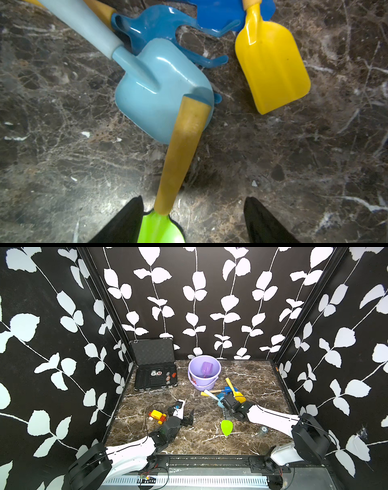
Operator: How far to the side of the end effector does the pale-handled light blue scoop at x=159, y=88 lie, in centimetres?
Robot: left 3.3
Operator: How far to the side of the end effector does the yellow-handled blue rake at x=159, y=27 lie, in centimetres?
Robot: left 3.3
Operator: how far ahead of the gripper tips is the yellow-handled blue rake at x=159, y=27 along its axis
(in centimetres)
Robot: 9.5
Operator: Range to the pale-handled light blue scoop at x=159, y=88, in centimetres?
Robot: 13.2
